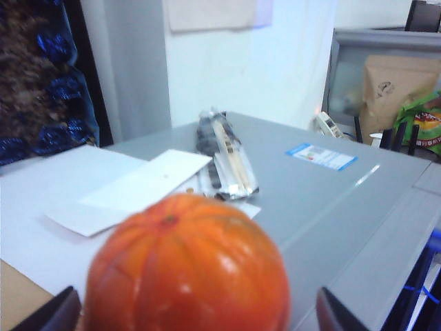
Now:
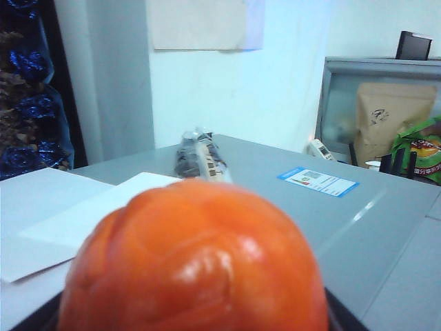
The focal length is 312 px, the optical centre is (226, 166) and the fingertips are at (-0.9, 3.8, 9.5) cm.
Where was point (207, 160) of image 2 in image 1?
[224, 138]
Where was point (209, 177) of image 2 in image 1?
[228, 154]
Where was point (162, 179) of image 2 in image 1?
[187, 156]
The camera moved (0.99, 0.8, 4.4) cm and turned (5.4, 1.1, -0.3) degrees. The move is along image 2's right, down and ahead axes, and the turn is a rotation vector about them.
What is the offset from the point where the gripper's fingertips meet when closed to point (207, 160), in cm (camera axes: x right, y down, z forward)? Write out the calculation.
In image 1: (224, 138)
Lens distortion: small, but the point shifts too little to triangulate reliably
Estimated depth ≈ 31.7 cm
Right of the camera = (x − centre x) × depth ÷ focal length = (207 − 226) × 31.7 ÷ 312 = -1.9 cm
Down from the camera = (y − centre y) × depth ÷ focal length = (160 − 166) × 31.7 ÷ 312 = -0.6 cm
From the fingertips = (right, down, depth) − fingertips = (-1.9, -0.6, 31.7) − (-0.9, 3.8, 9.5) = (-1.0, -4.4, 22.2) cm
Between the fingers? no
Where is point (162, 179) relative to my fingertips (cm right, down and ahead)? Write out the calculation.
In image 1: (187, 156)
Lens distortion: small
Without the rotation = (187, 156) rotated by (-5.4, -1.1, 0.3) degrees = (181, 185)
Disparity in x = 181 − 162 = 19 px
Pixels from centre = 181 − 226 = -45 px
Depth = (focal length × move right − pixels from centre × move ahead) ÷ disparity = (312 × 0.99 − (-45) × 4.4) ÷ 19 = (308.88 − (-198)) ÷ 19 = 506.88 ÷ 19 = 26.7 cm
Right of the camera = (x − centre x) × depth ÷ focal length = (162 − 226) × 26.7 ÷ 312 = -5.5 cm
Down from the camera = (y − centre y) × depth ÷ focal length = (179 − 166) × 26.7 ÷ 312 = 1.1 cm
From the fingertips = (right, down, depth) − fingertips = (-5.5, 1.1, 26.7) − (-0.9, 3.8, 9.5) = (-4.6, -2.7, 17.2) cm
Between the fingers? no
